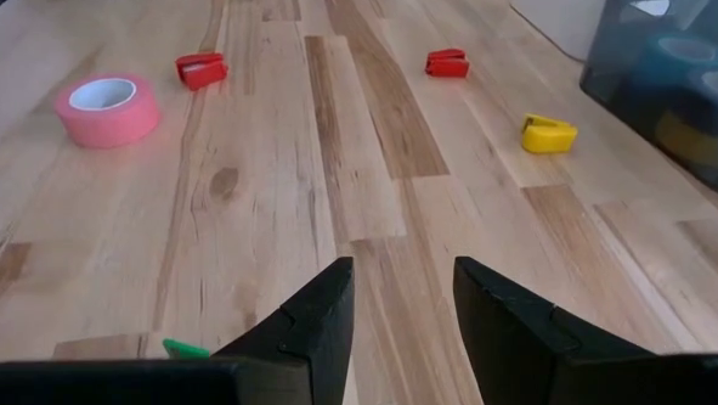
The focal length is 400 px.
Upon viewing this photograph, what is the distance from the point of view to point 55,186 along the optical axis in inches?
9.95

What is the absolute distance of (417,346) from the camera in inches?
7.44

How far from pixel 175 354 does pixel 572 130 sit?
0.296m

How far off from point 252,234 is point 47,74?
26.5cm

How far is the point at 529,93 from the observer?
36.2 centimetres

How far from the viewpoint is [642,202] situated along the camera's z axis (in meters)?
0.266

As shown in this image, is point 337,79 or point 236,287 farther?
point 337,79

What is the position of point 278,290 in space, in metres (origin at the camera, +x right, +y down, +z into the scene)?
(-0.042, 0.046, 0.208)

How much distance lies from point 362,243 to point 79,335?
0.145m

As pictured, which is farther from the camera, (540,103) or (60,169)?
(540,103)

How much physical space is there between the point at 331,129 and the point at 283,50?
0.141m

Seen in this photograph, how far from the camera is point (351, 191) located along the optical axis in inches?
10.28

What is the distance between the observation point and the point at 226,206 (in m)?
0.247

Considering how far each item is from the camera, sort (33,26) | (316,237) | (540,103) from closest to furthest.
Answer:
(316,237)
(540,103)
(33,26)

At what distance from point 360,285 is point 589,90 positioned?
305mm

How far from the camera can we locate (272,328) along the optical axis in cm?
6.7

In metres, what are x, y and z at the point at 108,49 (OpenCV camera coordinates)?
(-0.237, -0.145, 0.381)

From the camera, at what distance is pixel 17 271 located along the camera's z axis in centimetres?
20.9

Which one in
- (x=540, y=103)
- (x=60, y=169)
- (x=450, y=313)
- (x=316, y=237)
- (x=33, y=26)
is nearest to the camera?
(x=450, y=313)

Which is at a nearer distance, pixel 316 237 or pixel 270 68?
pixel 316 237

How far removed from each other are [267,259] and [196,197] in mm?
70

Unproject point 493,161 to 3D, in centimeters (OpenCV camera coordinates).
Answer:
(10.0, -3.1, 28.9)

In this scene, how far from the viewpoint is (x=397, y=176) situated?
27.3 cm
